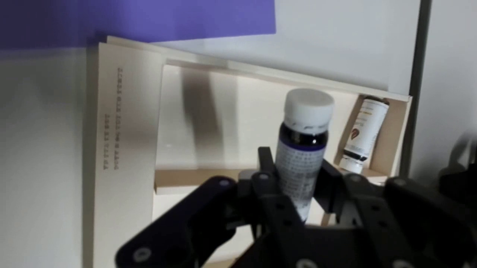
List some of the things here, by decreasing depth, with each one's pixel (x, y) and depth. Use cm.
- wooden tray: [170, 121]; 20.5 cm
- purple sheet: [25, 24]; 15.8 cm

